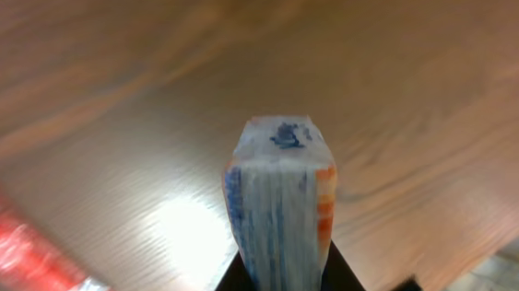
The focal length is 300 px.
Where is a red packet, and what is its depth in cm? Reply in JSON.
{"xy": [30, 268], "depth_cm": 26.1}
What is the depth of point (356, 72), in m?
0.297
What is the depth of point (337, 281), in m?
0.060
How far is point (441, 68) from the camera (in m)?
0.327
